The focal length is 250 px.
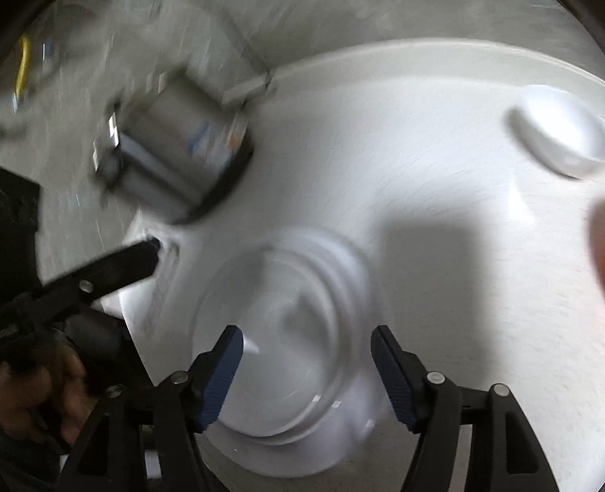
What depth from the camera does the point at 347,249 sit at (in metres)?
0.200

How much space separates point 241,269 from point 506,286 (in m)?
0.242

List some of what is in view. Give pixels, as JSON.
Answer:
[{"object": "small white bowl", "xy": [559, 131]}, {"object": "clear glass bowl", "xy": [281, 350]}]

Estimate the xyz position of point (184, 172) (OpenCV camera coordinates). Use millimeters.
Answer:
(-151, -97, 273)

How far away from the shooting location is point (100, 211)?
37.0 cm

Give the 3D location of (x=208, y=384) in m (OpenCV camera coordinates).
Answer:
(-0.034, 0.049, 0.071)

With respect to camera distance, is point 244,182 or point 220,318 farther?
point 244,182

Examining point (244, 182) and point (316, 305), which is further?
point (244, 182)

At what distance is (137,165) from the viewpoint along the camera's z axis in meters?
0.233

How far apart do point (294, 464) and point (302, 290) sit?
150 millimetres

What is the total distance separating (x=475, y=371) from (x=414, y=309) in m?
0.065

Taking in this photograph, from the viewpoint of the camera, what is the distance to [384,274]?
174 mm

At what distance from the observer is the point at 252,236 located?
0.275 m

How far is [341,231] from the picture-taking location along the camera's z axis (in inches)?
8.36

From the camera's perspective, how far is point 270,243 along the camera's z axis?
0.246 metres

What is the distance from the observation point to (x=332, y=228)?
0.219m

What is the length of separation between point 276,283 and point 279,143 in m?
0.223

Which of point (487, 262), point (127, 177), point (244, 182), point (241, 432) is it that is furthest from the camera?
point (244, 182)
